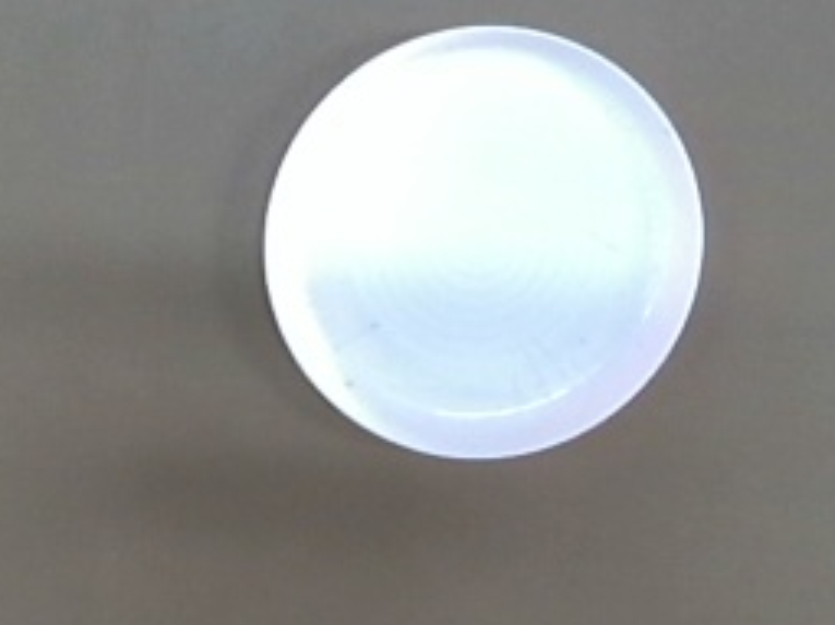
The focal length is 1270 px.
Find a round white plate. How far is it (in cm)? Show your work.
Location: (482, 230)
Opposite edges: (266, 242), (702, 242)
Size in the image = 702 − 266 = 436 px
Actual size ≈ 18.4 cm
Depth = focal length × actual size ÷ size in the image = 1270 × 18.4 ÷ 436 = 53.6 cm
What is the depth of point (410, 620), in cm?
58.7
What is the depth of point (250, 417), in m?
0.566
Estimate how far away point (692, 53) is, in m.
0.530
